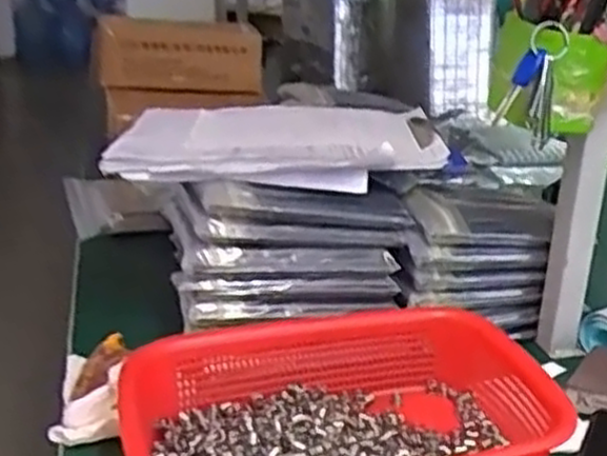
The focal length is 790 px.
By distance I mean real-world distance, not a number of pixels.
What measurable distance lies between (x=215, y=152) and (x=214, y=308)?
0.146 meters

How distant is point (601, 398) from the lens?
646mm

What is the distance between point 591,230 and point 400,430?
0.288 metres

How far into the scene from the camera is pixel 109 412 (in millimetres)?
653

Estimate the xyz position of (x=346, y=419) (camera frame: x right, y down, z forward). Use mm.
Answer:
(33, 145, 599)

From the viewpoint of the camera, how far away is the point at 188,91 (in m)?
1.635

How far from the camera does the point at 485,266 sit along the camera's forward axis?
29.77 inches

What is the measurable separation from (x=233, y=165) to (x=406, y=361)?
0.234 meters

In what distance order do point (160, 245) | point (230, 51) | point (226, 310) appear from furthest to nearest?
point (230, 51)
point (160, 245)
point (226, 310)

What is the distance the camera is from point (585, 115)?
655 mm

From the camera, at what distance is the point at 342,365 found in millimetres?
657

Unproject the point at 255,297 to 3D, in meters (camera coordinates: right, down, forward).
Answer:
(-0.040, 0.062, 0.725)

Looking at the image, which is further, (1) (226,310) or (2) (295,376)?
(1) (226,310)

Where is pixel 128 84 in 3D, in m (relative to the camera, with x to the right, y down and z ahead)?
(-0.310, -0.261, 1.573)

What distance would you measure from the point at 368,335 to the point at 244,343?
0.099 meters

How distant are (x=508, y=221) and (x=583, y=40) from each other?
0.707ft

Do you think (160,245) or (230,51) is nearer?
(160,245)

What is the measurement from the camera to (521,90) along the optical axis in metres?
0.617

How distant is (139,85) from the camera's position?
1577mm

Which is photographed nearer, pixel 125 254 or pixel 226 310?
pixel 226 310

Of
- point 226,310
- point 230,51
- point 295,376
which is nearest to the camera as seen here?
point 295,376

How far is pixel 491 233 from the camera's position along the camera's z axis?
29.36 inches

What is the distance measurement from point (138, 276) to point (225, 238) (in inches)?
17.79
